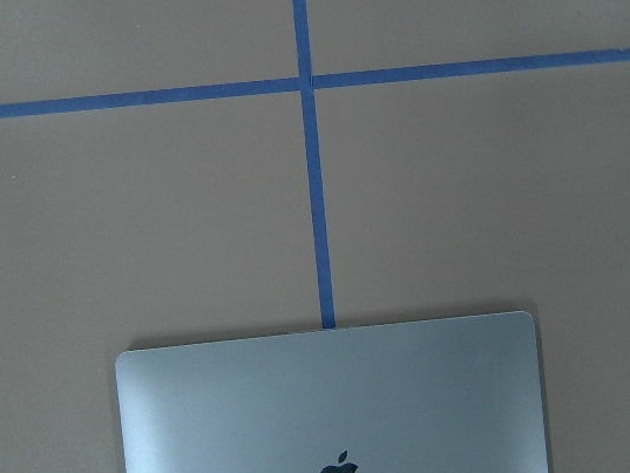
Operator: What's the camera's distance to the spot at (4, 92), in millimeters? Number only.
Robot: 413
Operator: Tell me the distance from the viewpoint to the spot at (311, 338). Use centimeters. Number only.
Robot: 39.9
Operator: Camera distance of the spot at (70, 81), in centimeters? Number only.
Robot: 41.0
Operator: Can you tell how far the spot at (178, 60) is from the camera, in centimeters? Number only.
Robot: 40.5
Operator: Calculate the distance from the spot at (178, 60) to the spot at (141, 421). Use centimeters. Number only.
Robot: 25.1
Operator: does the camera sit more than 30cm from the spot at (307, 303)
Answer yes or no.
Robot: yes
